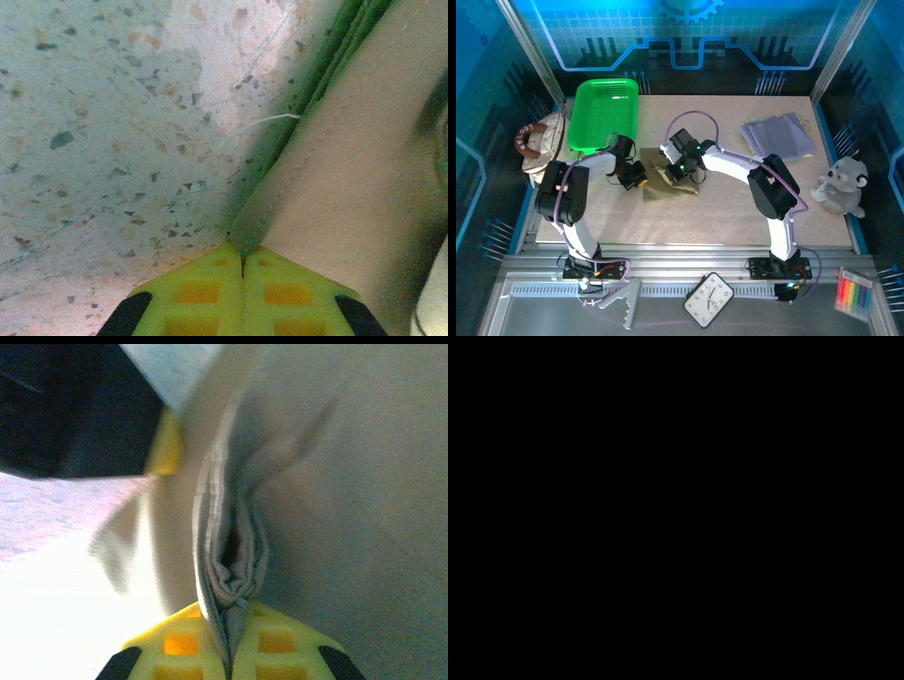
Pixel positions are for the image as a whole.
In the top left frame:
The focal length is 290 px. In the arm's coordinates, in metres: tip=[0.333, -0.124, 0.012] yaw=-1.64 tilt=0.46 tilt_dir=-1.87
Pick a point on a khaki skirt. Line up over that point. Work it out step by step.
Khaki skirt: at (358, 165)
Going straight down, the gripper lands at: (241, 262)
Offset right in the picture ≈ 0.039 m
Offset up in the picture ≈ 0.029 m
Picture right, in the arm's axes = (cos(yaw), sin(yaw)) = (cos(-1.64), sin(-1.64)) = (-0.069, -0.998)
Picture up, in the arm's axes = (-sin(yaw), cos(yaw)) = (0.998, -0.069)
Move = offset right × picture right + offset up × picture up = 0.039 × (-0.069, -0.998) + 0.029 × (0.998, -0.069) = (0.026, -0.041) m
New position = tip + move = (0.333, -0.124) + (0.026, -0.041) = (0.359, -0.165) m
Distance to move = √(0.026² + (-0.041)²) = 0.049 m
Lined up already (within 0.02 m)? 0.049 ≥ 0.02, so no
